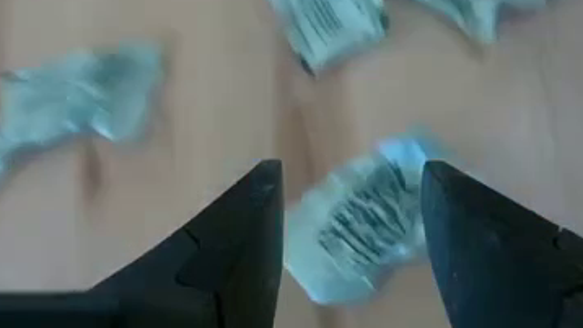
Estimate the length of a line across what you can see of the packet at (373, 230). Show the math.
True span ~ 3.0 cm
Endpoints: (328, 175), (401, 263)
Span in pixels = sqrt((401 - 328)**2 + (263 - 175)**2) = 114 px
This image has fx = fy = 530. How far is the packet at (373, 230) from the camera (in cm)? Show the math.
Distance = focal length * true span / span in pixels = 530 * 3.0 / 114 = 13.9 cm
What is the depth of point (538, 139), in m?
0.137
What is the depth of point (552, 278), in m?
0.061
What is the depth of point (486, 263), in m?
0.076
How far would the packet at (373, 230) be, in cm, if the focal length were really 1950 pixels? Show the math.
Distance = focal length * true span / span in pixels = 1950 * 3.0 / 114 = 51.3 cm
